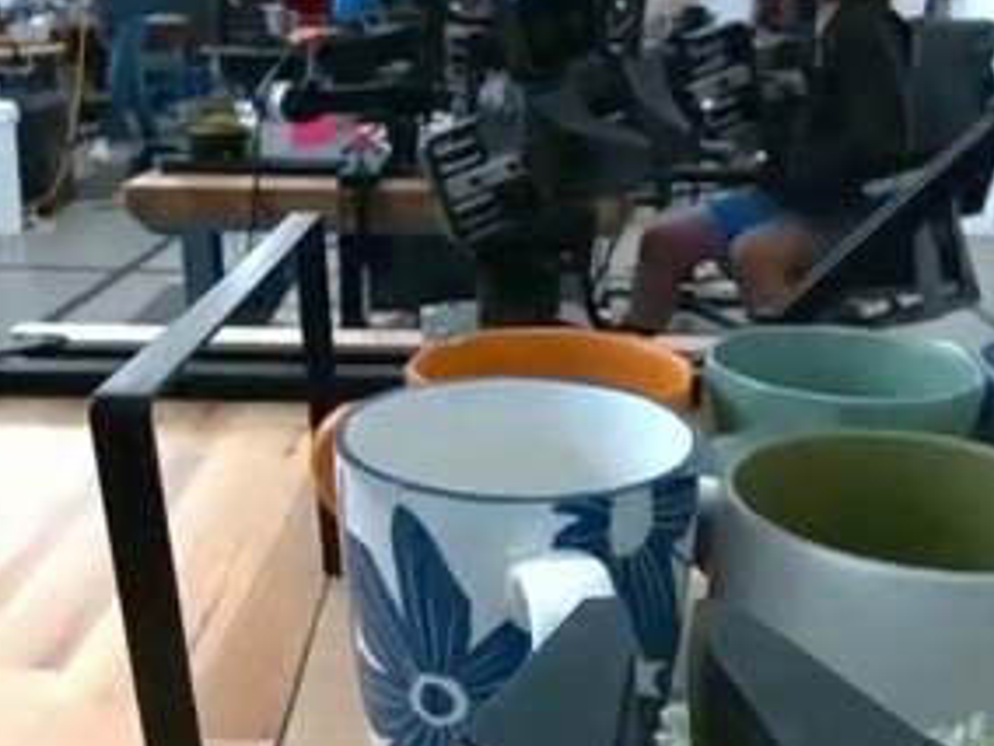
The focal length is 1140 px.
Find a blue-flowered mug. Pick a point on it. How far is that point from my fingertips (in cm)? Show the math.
Where the fingertips would meet: pixel (673, 653), depth: about 11.0 cm
Blue-flowered mug: pixel (540, 527), depth: about 22.9 cm
Ahead = object depth - fingertip depth = 22.9 - 11.0 = 11.9 cm
Right of the fingertips: about -1.6 cm
Down from the fingertips: about -0.5 cm
Total distance = sqrt(ahead^2 + right^2 + down^2) = sqrt(11.9^2 + (-1.6)^2 + (-0.5)^2) = 12.0 cm
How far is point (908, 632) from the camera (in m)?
0.248
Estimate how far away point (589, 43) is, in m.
0.571
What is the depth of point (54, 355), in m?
0.791
